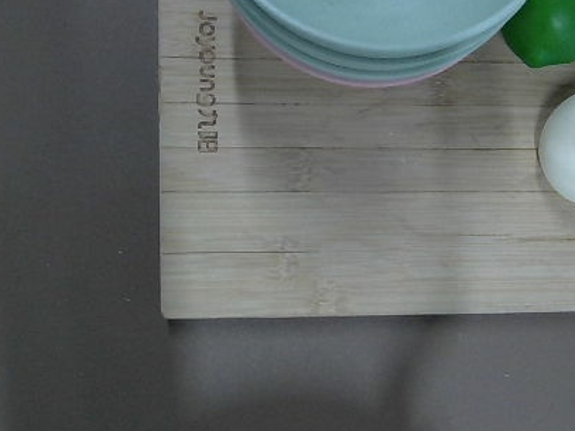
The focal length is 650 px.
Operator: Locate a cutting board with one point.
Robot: [458, 231]
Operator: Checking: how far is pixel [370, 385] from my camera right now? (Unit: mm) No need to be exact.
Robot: 355mm
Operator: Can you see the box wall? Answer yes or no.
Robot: No
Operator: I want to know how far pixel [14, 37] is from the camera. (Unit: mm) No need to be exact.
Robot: 346mm
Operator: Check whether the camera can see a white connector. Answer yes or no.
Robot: No
